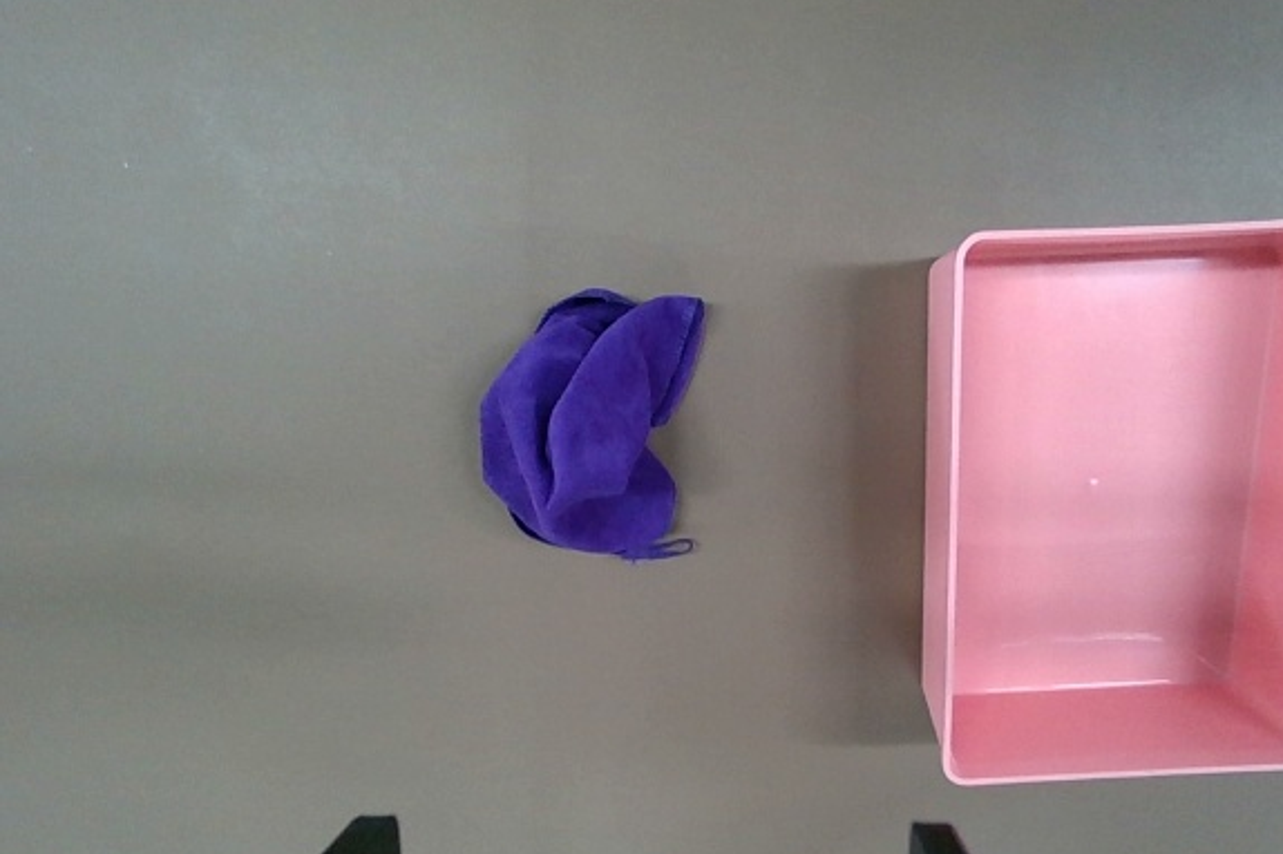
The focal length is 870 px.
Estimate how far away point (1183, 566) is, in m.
0.59
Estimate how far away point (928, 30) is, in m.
0.50
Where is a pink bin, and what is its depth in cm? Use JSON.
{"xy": [1158, 399], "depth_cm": 55.9}
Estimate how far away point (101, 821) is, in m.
0.65
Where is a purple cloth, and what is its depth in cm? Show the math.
Position in the image: (604, 369)
Opposite edges: (581, 548), (597, 291)
Apparent size = √((597 - 581)² + (548 - 291)²) = 257 px
Real size ≈ 16.0 cm
Depth = focal length · real size / apparent size = 870 · 16.0 / 257 = 54.2 cm
